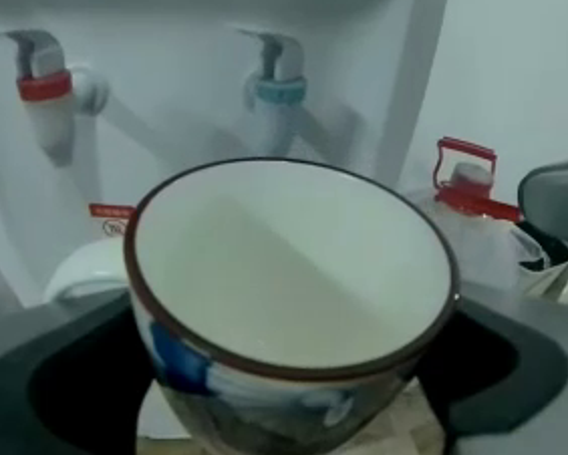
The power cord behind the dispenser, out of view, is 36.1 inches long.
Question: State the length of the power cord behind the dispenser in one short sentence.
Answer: The power cord is 36.1 inches long.

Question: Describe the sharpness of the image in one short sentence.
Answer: The image is somewhat soft and blurry, with little fine detail.

Question: the point at <500, 25> vs the point at <405, 51>, which is further away
Answer: The point at <500, 25>

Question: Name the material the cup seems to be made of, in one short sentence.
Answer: The cup seems to be made of glazed ceramic.

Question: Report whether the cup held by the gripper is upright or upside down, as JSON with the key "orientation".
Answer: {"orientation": "upright"}

Question: From this vantage point, how far off is the red tap located at <47, 87>?
Answer: 97 mm

